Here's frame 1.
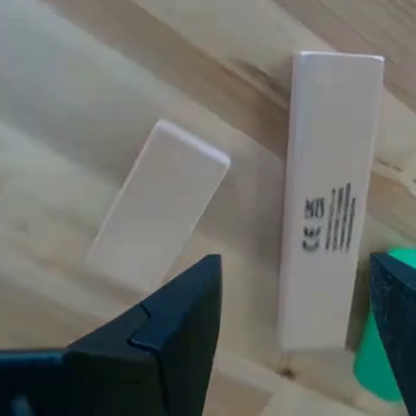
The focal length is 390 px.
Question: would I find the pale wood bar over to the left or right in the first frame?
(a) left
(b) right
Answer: b

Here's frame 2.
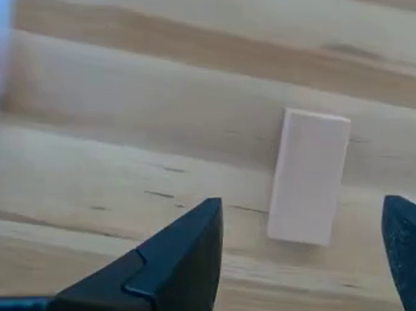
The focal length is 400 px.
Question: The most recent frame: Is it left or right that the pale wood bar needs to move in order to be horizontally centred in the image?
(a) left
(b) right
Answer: a

